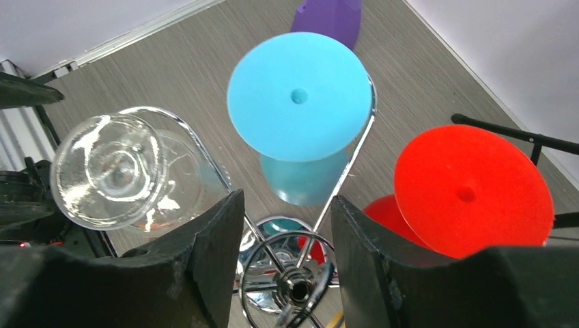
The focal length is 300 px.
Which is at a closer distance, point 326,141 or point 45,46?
point 326,141

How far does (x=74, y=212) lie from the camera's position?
13.2 cm

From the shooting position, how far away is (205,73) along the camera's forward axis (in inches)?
21.32

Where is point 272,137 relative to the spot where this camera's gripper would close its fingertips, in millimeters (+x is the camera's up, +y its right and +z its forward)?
(31, -7, 4)

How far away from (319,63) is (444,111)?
0.471 m

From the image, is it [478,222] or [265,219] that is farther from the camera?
[265,219]

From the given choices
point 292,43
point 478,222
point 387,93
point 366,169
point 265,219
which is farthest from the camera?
point 387,93

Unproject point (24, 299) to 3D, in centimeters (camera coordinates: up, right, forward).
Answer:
(-1.5, -2.9, 3.2)

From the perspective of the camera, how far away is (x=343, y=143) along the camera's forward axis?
0.503 ft

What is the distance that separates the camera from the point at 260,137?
153 mm

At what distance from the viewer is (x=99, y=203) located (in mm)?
138

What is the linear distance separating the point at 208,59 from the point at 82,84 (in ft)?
0.738

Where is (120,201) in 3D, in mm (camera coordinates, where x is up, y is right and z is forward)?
(-18, -83, 142)

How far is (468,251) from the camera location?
5.65 inches

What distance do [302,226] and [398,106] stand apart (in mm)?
286

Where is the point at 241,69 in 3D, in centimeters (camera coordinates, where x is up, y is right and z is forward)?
(5.3, -2.8, 16.3)

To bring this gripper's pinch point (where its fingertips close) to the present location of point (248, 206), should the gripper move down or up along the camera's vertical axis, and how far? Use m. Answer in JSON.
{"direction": "down", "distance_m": 0.051}

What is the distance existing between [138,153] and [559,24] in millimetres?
598

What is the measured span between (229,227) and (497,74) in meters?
0.641

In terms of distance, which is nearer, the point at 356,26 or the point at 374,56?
the point at 356,26

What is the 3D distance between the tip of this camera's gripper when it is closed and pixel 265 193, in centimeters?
34.0

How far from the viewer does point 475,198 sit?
15.2 centimetres

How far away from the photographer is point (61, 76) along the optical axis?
523 millimetres

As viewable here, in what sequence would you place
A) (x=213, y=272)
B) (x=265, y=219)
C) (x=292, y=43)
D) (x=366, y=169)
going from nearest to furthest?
(x=213, y=272)
(x=292, y=43)
(x=265, y=219)
(x=366, y=169)

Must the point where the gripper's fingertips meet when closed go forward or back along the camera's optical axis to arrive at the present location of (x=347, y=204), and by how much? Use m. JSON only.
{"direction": "back", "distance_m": 0.025}

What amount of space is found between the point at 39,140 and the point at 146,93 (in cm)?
18.6

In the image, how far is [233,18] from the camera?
58.0 centimetres
